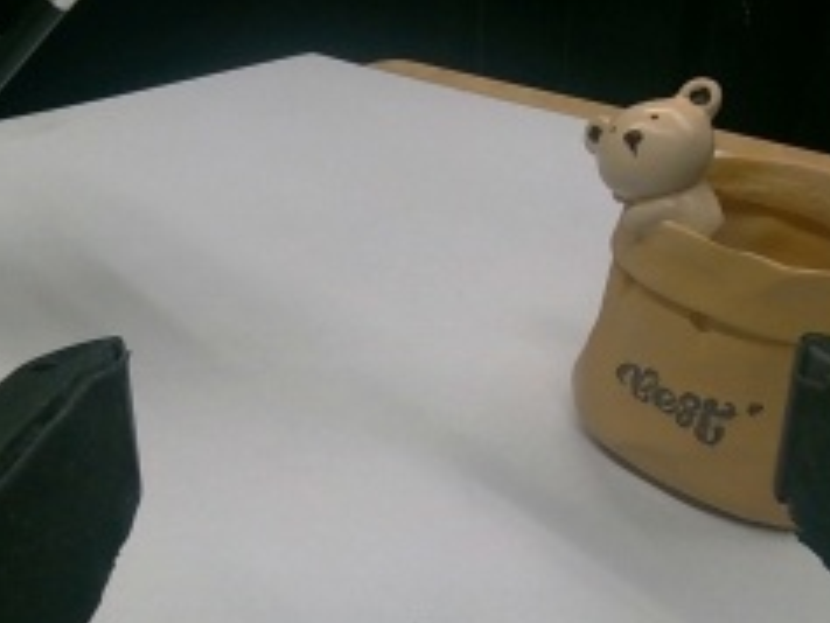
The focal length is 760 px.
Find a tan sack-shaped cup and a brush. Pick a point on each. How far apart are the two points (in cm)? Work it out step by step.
Tan sack-shaped cup: pixel (772, 351), depth: about 17.6 cm
Brush: pixel (1, 50), depth: about 20.1 cm
Offset across the image: about 20.8 cm
Depth offset = 20.1 - 17.6 = 2.5 cm
Distance = sqrt(offset across the image^2 + depth offset^2) = sqrt(20.8^2 + 2.5^2) = 20.9 cm
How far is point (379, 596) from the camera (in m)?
0.19
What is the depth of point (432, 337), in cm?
29.1
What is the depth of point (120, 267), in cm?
34.8
